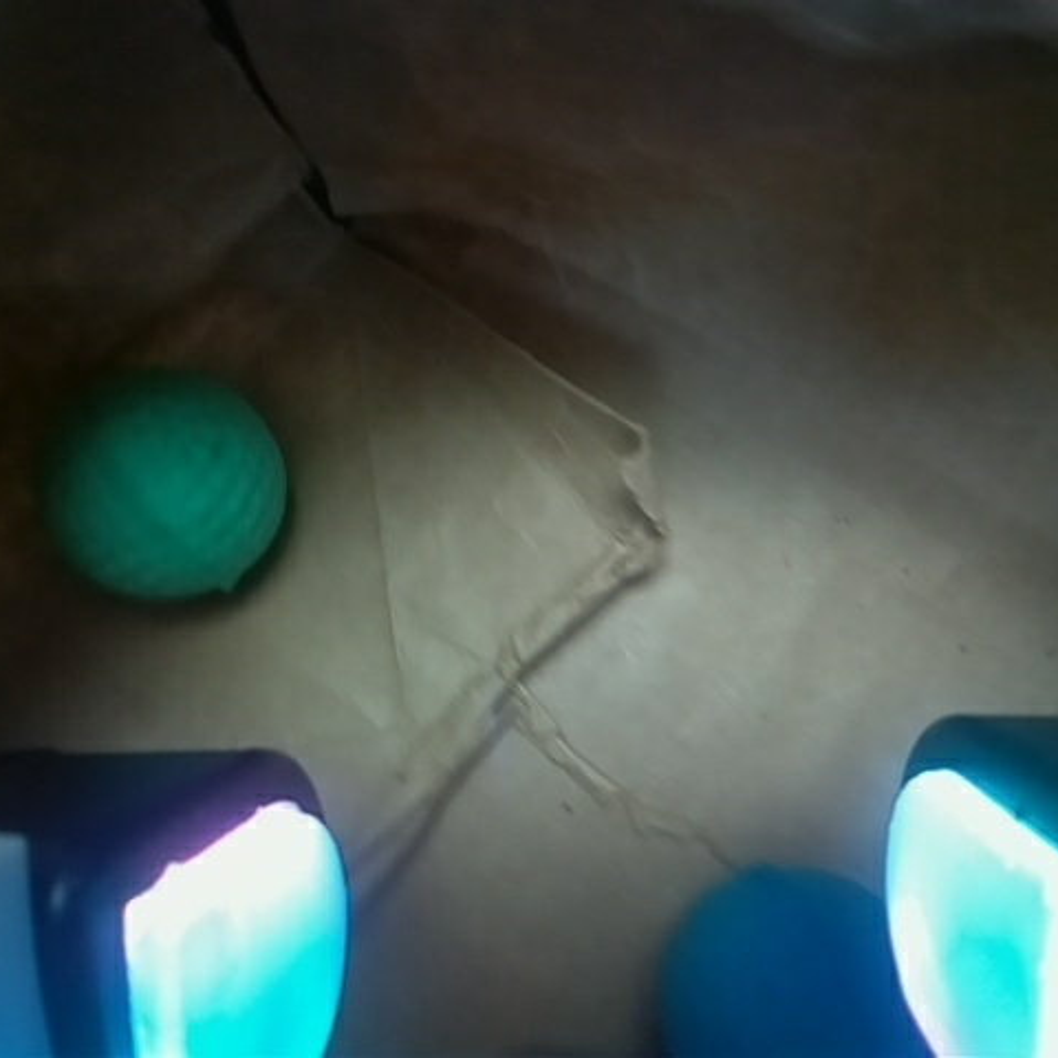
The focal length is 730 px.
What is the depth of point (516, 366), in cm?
14.6
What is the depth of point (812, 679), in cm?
13.2
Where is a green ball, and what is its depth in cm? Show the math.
Pixel: (166, 488)
Endpoints: (42, 486), (289, 486)
Apparent size = 289 - 42 = 247 px
Actual size: about 3.8 cm
Depth = focal length * actual size / apparent size = 730 * 3.8 / 247 = 11.2 cm
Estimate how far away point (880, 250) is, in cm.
11.0
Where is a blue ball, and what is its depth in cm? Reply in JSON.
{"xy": [774, 964], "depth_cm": 11.6}
